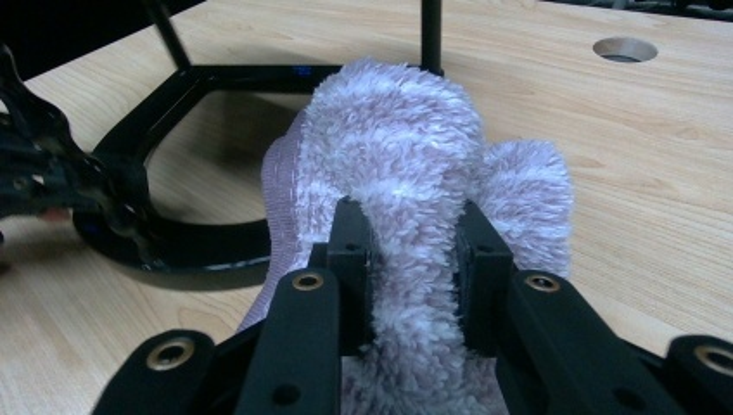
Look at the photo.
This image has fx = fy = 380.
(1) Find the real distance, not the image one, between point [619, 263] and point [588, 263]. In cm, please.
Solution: approx. 1.5 cm
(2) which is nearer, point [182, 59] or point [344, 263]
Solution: point [344, 263]
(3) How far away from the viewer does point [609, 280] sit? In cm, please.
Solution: approx. 18.7 cm
